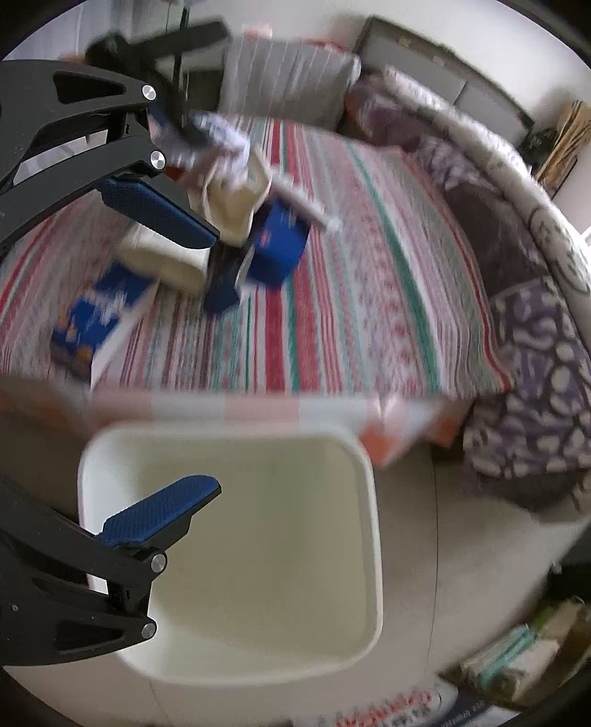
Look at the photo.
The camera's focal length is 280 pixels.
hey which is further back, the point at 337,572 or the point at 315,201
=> the point at 315,201
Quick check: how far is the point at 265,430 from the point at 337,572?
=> approximately 150 millimetres
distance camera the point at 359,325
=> approximately 260 millimetres
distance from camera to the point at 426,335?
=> approximately 265 millimetres
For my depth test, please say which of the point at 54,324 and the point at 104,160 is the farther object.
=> the point at 54,324
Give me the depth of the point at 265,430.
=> approximately 201 millimetres
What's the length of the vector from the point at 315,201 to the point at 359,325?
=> approximately 201 millimetres
